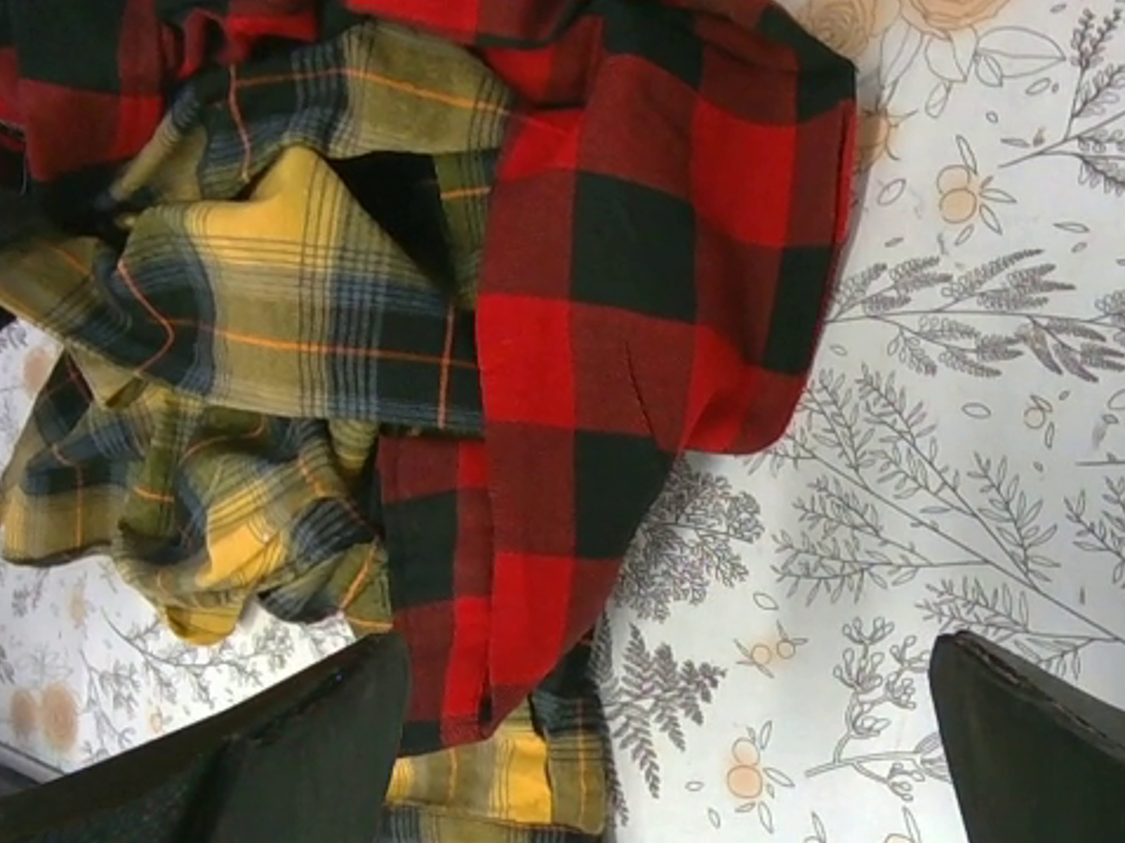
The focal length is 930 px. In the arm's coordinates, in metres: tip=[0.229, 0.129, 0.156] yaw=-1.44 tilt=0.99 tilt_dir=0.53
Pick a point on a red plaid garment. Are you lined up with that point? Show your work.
Red plaid garment: at (669, 213)
Where the gripper would land if it went straight down: (926, 588)
Error right in the picture ≈ -0.065 m
Error up in the picture ≈ 0.113 m
Picture right, in the arm's axes = (cos(yaw), sin(yaw)) = (cos(-1.44), sin(-1.44)) = (0.130, -0.991)
Picture up, in the arm's axes = (-sin(yaw), cos(yaw)) = (0.991, 0.130)
Move = error right * picture right + error up * picture up = -0.065 * (0.130, -0.991) + 0.113 * (0.991, 0.130) = (0.104, 0.079) m
Goal = tip + move = (0.229, 0.129) + (0.104, 0.079) = (0.333, 0.208) m
Distance to move = sqrt(0.104^2 + 0.079^2) = 0.131 m
Lined up (within 0.02 m)? 0.131 >= 0.02, so no
